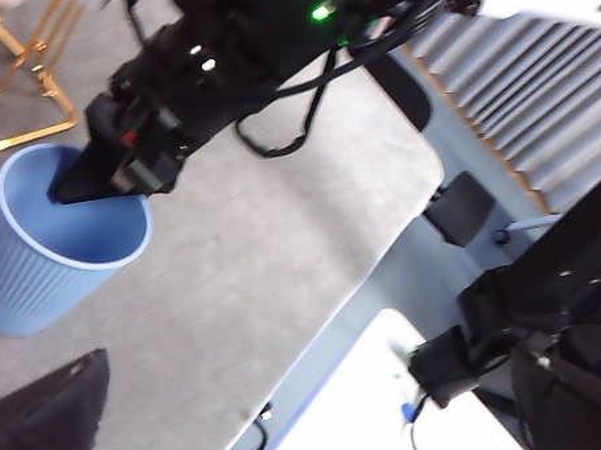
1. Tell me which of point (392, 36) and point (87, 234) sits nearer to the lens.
point (392, 36)
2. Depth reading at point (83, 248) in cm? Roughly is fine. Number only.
38
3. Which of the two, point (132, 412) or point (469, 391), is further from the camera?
point (469, 391)
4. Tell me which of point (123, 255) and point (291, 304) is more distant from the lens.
point (291, 304)
